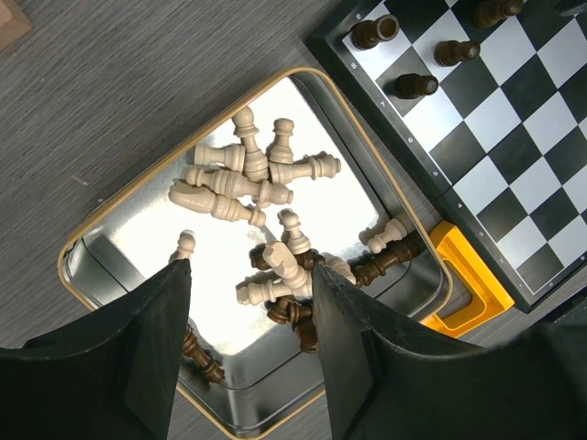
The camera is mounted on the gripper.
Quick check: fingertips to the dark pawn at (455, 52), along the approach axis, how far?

15.0 centimeters

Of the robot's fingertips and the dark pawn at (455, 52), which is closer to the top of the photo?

The dark pawn at (455, 52)

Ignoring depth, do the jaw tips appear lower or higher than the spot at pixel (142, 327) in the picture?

Higher

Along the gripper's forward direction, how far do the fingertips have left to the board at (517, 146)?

13.7 centimeters

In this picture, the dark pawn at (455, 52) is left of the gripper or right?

Right

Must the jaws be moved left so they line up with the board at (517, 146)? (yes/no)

No

